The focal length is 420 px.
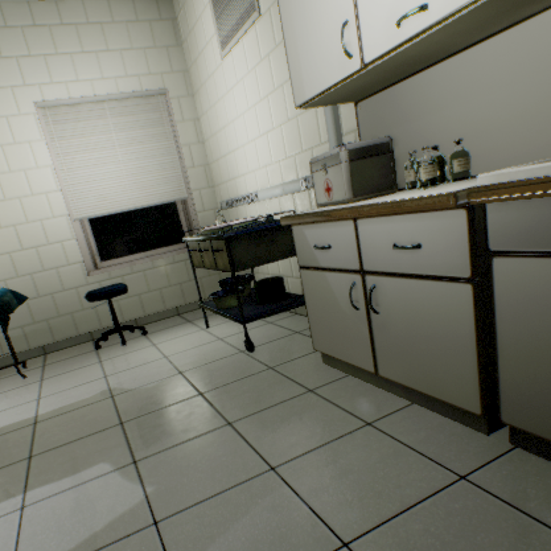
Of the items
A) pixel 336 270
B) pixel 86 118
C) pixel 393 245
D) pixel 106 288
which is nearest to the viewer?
pixel 393 245

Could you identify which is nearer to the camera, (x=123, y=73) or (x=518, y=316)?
(x=518, y=316)

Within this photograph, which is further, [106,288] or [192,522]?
[106,288]

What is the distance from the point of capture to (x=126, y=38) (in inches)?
182

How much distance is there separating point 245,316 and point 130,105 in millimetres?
2855

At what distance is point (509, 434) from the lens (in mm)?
1570

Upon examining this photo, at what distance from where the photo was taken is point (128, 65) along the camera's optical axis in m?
4.64

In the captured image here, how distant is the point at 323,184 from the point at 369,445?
4.67 feet

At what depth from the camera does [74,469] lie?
1.92 meters

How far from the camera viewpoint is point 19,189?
13.8 ft

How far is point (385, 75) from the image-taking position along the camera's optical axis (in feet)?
7.23

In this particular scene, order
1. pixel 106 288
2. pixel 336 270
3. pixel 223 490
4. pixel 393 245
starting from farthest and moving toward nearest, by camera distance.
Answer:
pixel 106 288, pixel 336 270, pixel 393 245, pixel 223 490

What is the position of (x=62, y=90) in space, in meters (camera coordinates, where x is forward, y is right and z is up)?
(4.36, -2.14, 1.82)

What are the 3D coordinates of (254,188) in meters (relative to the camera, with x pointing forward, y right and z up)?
(4.18, -0.22, 0.81)

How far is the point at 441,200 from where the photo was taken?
1.49 meters

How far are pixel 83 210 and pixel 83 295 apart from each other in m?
0.90

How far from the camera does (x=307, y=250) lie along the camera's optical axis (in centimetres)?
245

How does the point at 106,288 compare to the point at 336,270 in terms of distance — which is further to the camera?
the point at 106,288

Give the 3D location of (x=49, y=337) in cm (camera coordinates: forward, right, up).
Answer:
(436, -244, -68)

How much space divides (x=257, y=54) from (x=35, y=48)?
232 centimetres

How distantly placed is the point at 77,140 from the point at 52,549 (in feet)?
13.1

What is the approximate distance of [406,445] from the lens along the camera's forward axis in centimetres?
168

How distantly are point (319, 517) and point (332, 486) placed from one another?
6.3 inches
